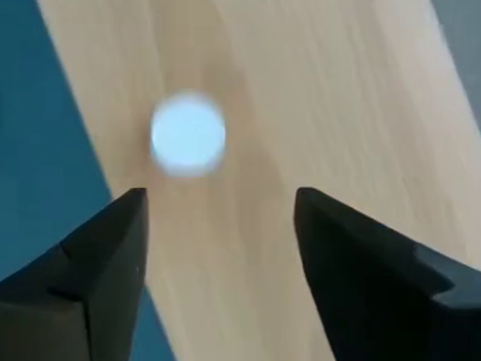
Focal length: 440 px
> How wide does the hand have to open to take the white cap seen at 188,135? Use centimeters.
3.6 cm
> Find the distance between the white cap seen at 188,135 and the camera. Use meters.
0.210 m
